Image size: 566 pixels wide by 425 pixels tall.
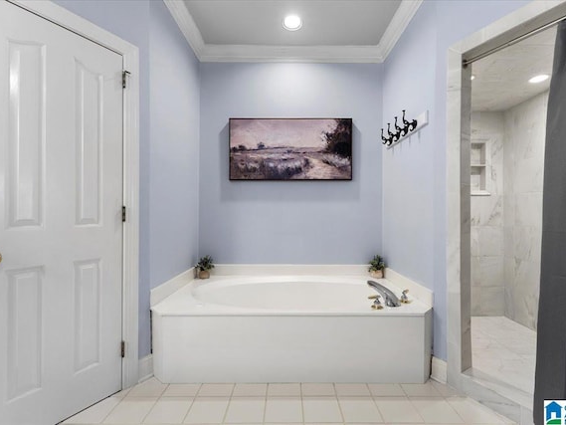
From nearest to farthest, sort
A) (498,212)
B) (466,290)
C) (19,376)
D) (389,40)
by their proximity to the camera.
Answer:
(19,376)
(466,290)
(389,40)
(498,212)

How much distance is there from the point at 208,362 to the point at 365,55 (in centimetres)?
284

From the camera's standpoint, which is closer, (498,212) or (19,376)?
(19,376)

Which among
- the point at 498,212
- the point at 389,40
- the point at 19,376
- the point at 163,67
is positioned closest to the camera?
the point at 19,376

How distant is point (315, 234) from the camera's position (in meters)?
3.13

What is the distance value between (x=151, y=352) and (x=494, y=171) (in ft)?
11.8

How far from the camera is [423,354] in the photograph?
2073 millimetres

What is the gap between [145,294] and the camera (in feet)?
7.07

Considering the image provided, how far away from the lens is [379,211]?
123 inches

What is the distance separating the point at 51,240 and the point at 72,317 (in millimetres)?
416

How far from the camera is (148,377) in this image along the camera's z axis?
7.04 ft

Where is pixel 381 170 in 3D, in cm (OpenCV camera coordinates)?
(92, -39, 312)

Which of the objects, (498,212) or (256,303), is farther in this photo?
(498,212)

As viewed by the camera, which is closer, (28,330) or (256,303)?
(28,330)

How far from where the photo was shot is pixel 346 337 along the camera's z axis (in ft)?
6.83

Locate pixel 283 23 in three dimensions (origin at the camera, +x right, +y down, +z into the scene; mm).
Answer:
(2, -1509, 2698)

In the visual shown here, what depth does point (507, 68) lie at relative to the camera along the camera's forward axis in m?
2.59

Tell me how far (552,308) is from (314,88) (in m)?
2.46

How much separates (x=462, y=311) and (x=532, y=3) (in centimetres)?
158

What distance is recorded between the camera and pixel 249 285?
2883 millimetres

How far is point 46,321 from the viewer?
1.66 m

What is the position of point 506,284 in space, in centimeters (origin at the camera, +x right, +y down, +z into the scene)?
(232, 74, 345)

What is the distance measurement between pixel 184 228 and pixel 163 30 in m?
1.44
